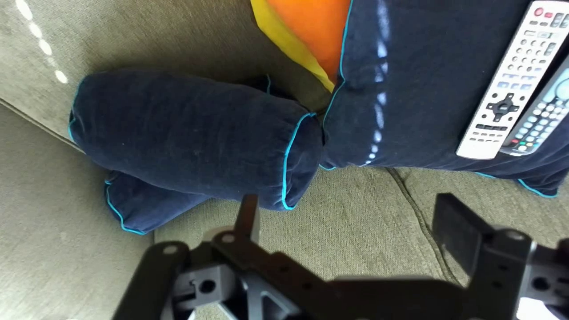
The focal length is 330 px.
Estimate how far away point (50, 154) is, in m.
0.64
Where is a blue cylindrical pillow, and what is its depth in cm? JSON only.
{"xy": [191, 138], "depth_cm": 45.9}
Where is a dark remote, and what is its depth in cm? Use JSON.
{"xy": [544, 111], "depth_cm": 38.9}
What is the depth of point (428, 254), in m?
0.58
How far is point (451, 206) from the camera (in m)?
0.14
